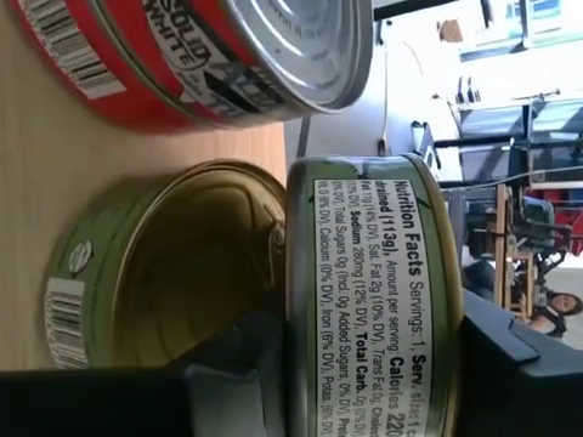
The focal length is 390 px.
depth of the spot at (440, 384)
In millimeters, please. Looks like 72 mm.
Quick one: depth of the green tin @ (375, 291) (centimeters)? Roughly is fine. That's 7 cm.
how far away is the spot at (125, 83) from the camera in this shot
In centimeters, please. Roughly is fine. 10 cm.
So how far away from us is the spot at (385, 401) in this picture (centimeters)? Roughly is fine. It's 7 cm away.
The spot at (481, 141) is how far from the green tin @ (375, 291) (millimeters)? approx 3731 mm
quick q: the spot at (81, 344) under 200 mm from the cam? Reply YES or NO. YES
